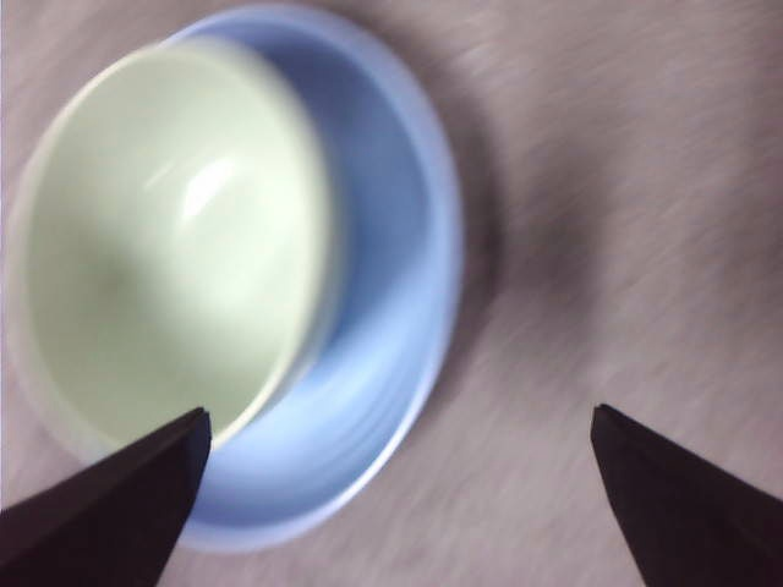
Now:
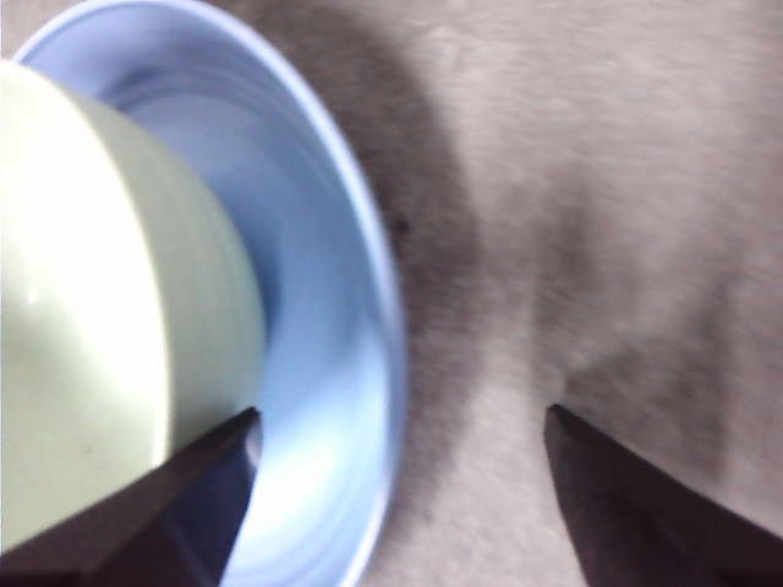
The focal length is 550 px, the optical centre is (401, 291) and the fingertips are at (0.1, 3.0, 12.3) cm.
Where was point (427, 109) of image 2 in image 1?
[466, 100]
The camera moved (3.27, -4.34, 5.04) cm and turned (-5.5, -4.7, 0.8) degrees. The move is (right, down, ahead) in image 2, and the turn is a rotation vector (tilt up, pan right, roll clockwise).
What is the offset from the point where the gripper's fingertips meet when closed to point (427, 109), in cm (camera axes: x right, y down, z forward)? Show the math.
In image 1: (466, 100)
Lens distortion: small
With the camera's turn undone = (466, 100) rotated by (5.5, 4.7, -0.8) degrees = (513, 34)
Shift in x = 513 - 427 = 86 px
Pixels from centre = 513 - 401 = 112 px
Depth = (focal length * move right - pixels from centre * move ahead) / shift = (550 * 3.27 - 112 * 5.04) / 86 = (1798.5 - 564.48) / 86 = 1234.02 / 86 = 14.3 cm
Right of the camera = (x - centre x) * depth / focal length = (427 - 401) * 14.3 / 550 = 0.7 cm
Down from the camera = (y - centre y) * depth / focal length = (109 - 291) * 14.3 / 550 = -4.7 cm
From the fingertips = (right, down, depth) - fingertips = (0.7, -4.7, 14.3) - (0.1, 3.0, 12.3) = (0.6, -7.7, 2.0) cm
Between the fingers? no
